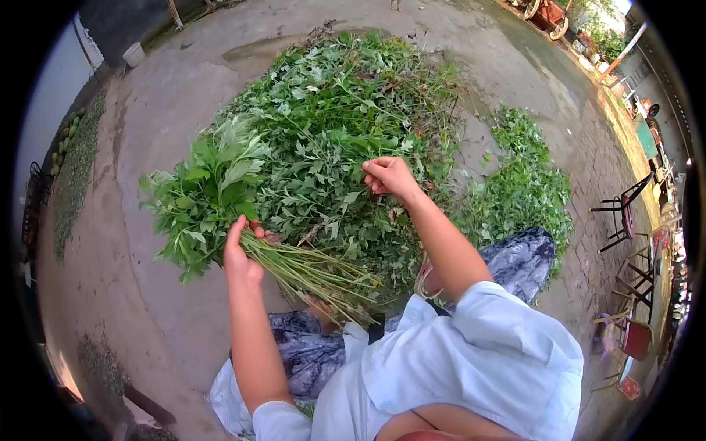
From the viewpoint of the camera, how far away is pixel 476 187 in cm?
85.4

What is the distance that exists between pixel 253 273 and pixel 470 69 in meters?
1.568

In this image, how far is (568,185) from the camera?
0.906 meters

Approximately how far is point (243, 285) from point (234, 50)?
1.601m

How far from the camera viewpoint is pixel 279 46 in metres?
1.030

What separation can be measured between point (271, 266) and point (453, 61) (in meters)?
1.519

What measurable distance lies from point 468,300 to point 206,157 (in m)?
0.428

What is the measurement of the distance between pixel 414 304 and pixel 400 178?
24.1cm

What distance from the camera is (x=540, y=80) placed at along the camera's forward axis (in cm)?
114.6

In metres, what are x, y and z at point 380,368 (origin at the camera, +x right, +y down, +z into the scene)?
(0.028, 0.189, 0.229)

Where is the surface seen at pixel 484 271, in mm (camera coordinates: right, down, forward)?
(216, 95, 330)

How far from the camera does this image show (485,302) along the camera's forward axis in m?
0.256

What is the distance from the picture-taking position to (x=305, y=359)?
35.7 cm

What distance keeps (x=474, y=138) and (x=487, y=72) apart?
67.5 centimetres

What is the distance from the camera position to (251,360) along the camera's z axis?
0.879ft

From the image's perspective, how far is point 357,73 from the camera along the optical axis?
0.536 meters

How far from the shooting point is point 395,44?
628 millimetres

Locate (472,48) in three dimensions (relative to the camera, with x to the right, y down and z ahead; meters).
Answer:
(0.837, -1.217, 1.141)
